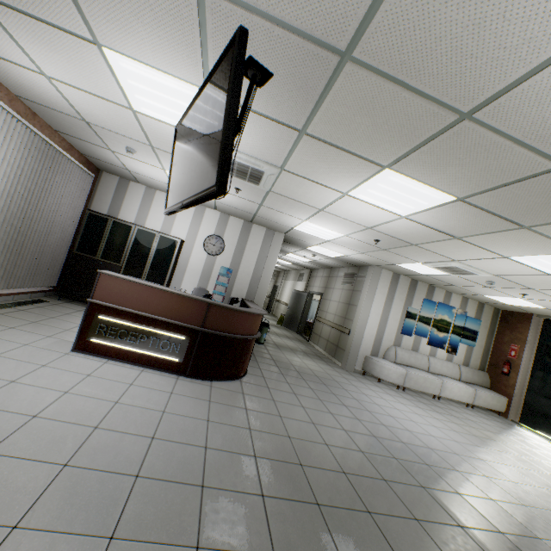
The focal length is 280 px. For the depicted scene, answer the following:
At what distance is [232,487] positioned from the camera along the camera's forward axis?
7.38 feet

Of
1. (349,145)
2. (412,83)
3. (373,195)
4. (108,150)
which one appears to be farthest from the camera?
(108,150)

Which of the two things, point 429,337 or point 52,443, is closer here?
point 52,443

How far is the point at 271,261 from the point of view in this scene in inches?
309

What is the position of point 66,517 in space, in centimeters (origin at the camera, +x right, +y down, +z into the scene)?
(-123, 143, 162)

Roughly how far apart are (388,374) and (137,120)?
811cm

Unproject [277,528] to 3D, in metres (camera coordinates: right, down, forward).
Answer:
(0.02, 1.83, 2.00)

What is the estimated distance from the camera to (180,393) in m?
3.60

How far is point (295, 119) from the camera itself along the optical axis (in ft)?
8.79

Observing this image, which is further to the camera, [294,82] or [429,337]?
[429,337]

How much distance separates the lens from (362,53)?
181cm

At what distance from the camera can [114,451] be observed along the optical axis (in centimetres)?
225

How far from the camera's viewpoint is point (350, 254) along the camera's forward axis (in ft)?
26.0

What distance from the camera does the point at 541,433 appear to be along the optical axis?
7555 mm

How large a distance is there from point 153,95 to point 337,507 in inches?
175

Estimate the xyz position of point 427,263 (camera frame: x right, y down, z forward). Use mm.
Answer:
(3477, -286, 6305)

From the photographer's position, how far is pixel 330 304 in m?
10.8

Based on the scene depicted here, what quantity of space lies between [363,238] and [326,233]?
89 centimetres

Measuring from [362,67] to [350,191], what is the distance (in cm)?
206

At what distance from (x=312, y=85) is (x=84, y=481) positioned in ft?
11.0

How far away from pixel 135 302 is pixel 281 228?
14.1 feet

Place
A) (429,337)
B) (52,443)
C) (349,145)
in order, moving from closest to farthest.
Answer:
(52,443)
(349,145)
(429,337)
